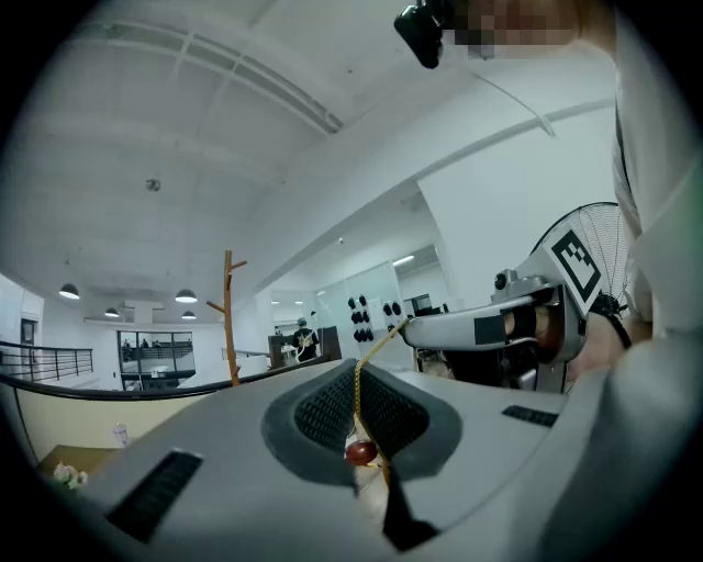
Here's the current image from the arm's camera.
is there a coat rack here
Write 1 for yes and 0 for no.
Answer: 1
